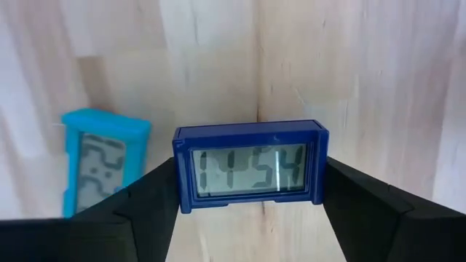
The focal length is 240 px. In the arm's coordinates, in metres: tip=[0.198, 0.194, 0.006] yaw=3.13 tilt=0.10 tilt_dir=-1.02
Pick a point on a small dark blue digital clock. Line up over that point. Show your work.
Small dark blue digital clock: at (250, 167)
Where the gripper would land: (254, 169)
Error right in the picture ≈ -0.002 m
Error up in the picture ≈ 0.006 m
Picture right, in the arm's axes = (cos(yaw), sin(yaw)) = (cos(3.13), sin(3.13)) = (-1.000, 0.012)
Picture up, in the arm's axes = (-sin(yaw), cos(yaw)) = (-0.012, -1.000)
Move = error right × picture right + error up × picture up = -0.002 × (-1.000, 0.012) + 0.006 × (-0.012, -1.000) = (0.002, -0.006) m
New position = tip + move = (0.198, 0.194) + (0.002, -0.006) = (0.200, 0.188) m
Length of the move = √(0.002² + (-0.006)²) = 0.006 m
Lined up before the move (within 0.02 m)? 0.006 < 0.02, so yes
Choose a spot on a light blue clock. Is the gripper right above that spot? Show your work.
Light blue clock: at (103, 161)
Where the gripper would land: (254, 169)
Error right in the picture ≈ -0.072 m
Error up in the picture ≈ 0.001 m
Picture right, in the arm's axes = (cos(yaw), sin(yaw)) = (cos(3.13), sin(3.13)) = (-1.000, 0.012)
Picture up, in the arm's axes = (-sin(yaw), cos(yaw)) = (-0.012, -1.000)
Move = error right × picture right + error up × picture up = -0.072 × (-1.000, 0.012) + 0.001 × (-0.012, -1.000) = (0.072, -0.002) m
New position = tip + move = (0.198, 0.194) + (0.072, -0.002) = (0.270, 0.192) m
Length of the move = √(0.072² + (-0.002)²) = 0.072 m
Lined up (within 0.02 m)? 0.072 ≥ 0.02, so no
